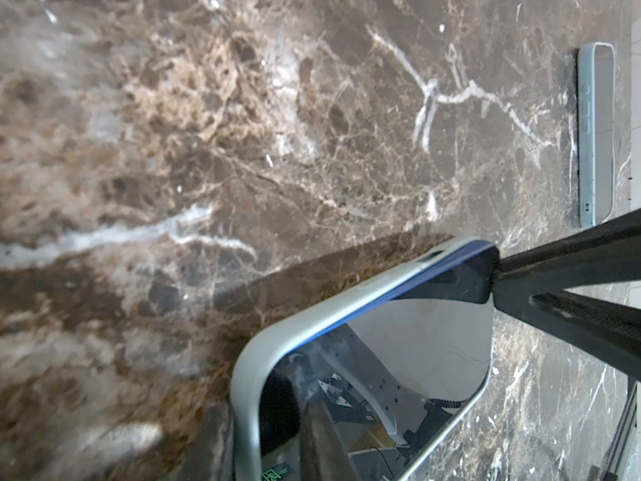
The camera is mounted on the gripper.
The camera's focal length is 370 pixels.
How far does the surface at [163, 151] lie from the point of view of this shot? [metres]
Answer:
0.081 metres, roughly.
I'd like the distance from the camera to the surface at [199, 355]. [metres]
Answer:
Approximately 0.093 metres.
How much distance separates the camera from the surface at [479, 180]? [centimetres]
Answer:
Maybe 21.0 centimetres.
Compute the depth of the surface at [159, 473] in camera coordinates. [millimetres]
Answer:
The depth is 87 millimetres.
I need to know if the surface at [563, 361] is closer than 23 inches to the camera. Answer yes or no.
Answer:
Yes.
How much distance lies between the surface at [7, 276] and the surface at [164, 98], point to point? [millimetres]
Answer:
48 millimetres
